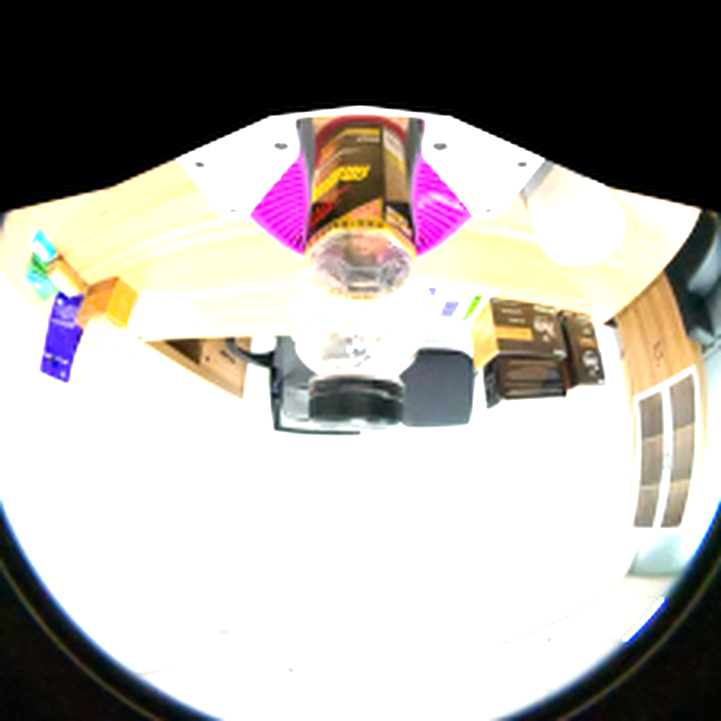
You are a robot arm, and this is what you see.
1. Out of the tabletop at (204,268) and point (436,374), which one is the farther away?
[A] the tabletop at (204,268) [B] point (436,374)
[B]
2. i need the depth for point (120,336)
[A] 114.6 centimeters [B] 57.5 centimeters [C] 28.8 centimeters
[B]
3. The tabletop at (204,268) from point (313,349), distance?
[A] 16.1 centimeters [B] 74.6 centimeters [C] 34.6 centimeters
[C]
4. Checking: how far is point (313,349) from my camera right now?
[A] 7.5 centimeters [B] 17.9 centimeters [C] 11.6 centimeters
[C]
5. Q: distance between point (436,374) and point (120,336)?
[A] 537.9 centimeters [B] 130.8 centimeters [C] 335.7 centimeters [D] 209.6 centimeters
[B]
